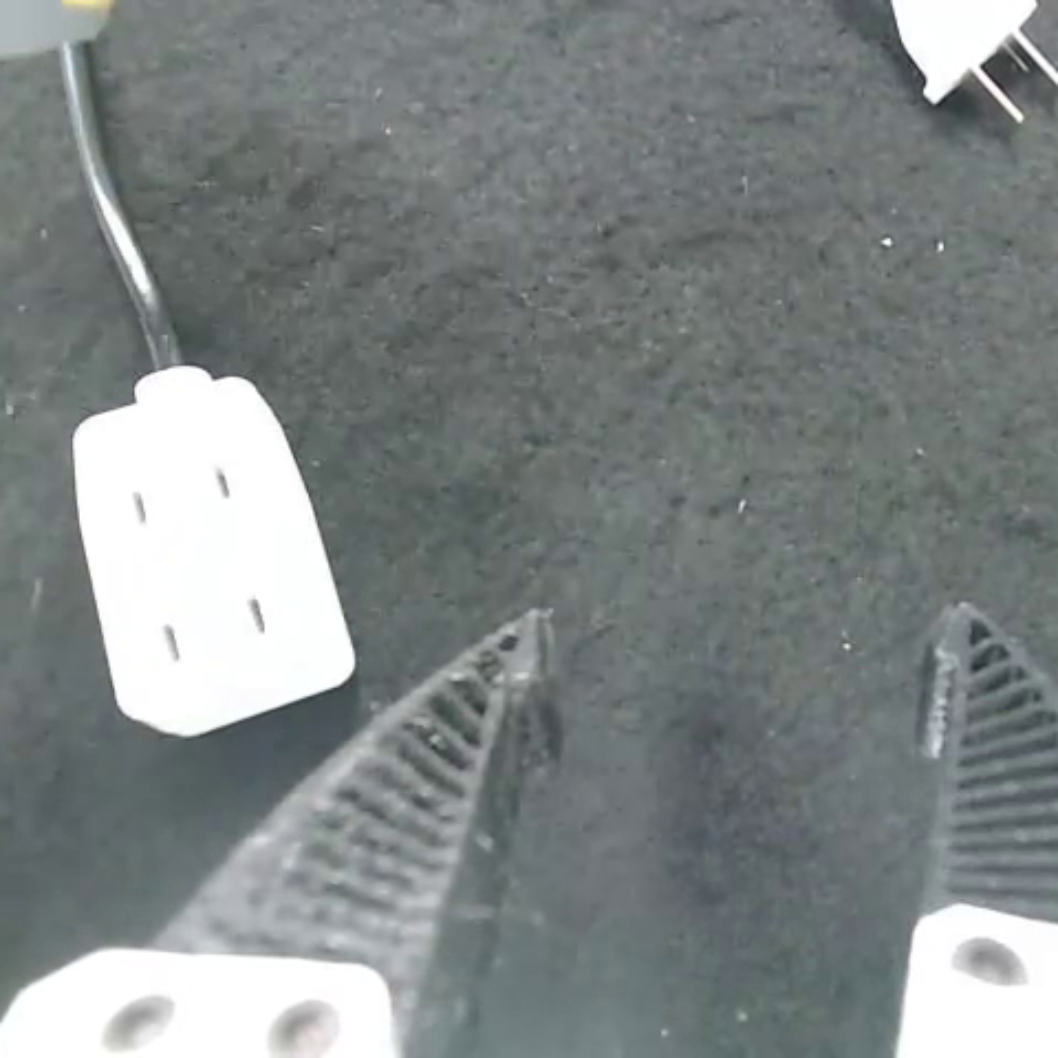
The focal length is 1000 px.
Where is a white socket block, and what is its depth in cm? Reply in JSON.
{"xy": [212, 552], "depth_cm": 14.1}
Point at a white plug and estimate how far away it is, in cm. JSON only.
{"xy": [964, 45], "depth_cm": 19.1}
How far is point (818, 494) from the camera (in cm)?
17.3
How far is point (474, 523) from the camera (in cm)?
16.8
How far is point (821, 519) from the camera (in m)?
0.171
